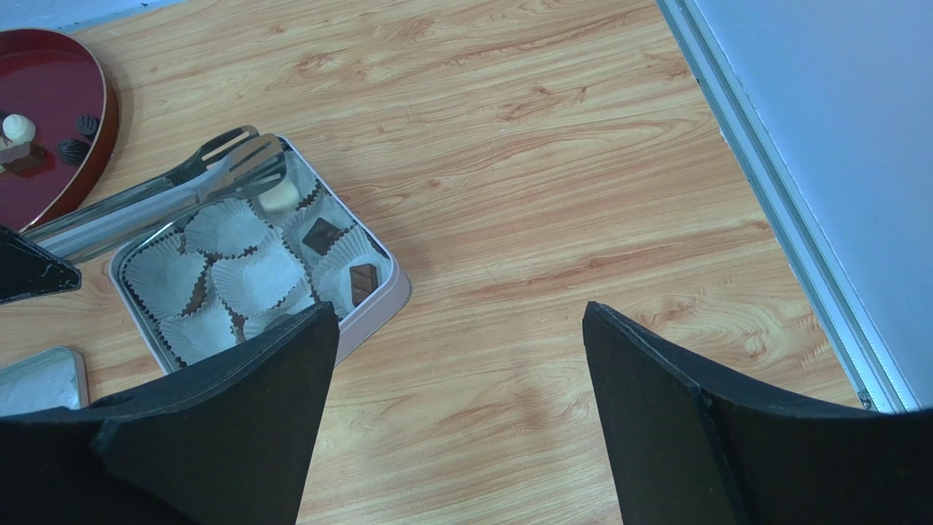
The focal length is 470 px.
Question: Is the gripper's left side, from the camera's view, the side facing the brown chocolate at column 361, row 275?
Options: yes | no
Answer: yes

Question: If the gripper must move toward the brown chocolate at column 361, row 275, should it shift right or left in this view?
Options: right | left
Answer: left

